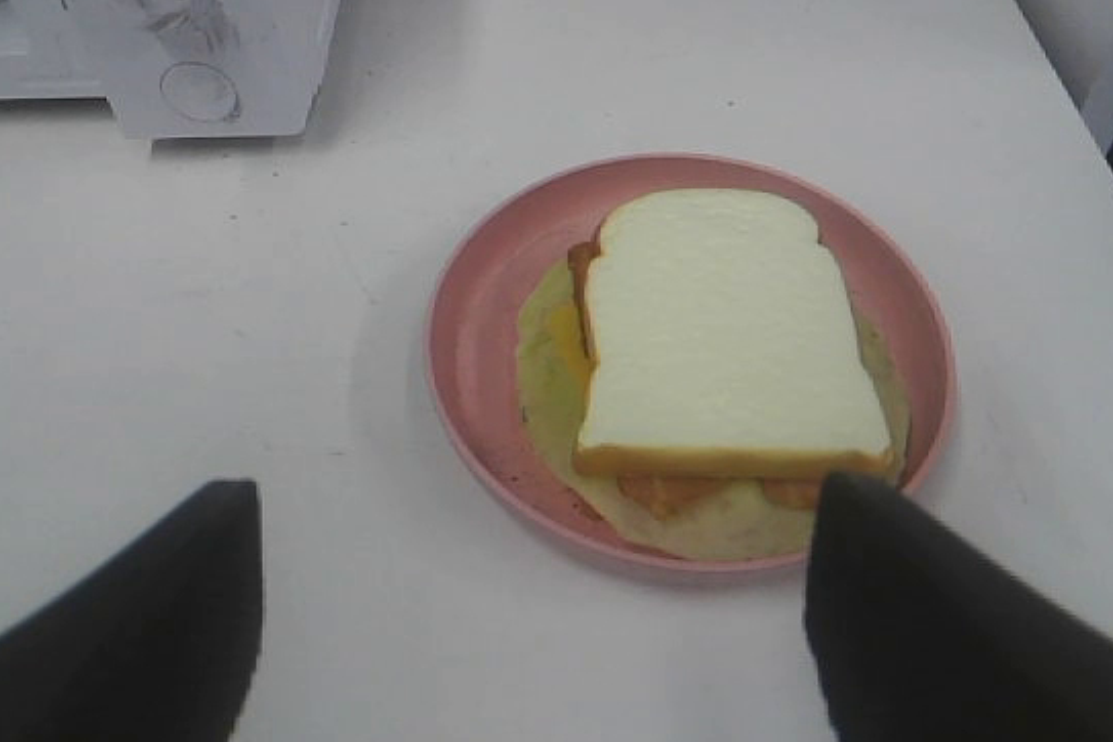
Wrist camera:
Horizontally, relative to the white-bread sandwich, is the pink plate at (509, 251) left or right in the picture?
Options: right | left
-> left
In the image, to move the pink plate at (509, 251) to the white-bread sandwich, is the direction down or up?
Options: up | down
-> down
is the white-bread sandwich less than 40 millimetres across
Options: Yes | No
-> No
